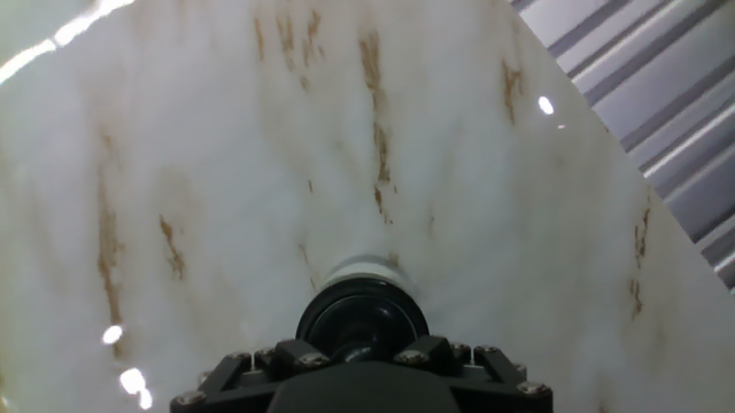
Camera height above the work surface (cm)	35
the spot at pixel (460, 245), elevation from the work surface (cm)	0
